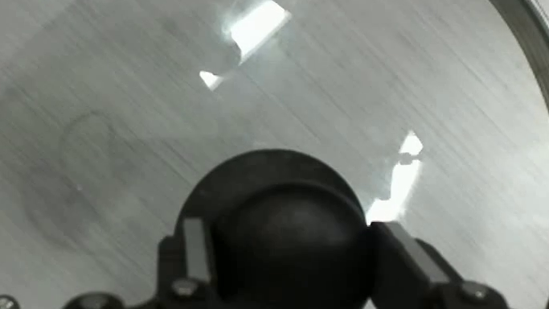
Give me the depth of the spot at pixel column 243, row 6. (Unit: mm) That's 278 millimeters.
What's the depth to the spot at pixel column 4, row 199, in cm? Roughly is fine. 27 centimeters or so.
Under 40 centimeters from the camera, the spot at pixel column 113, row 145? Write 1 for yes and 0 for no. 1
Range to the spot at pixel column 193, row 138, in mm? I'd estimate 280 millimeters.
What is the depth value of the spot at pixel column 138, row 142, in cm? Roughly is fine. 28 centimeters or so.
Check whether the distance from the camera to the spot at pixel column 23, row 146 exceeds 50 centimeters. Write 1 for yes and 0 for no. 0
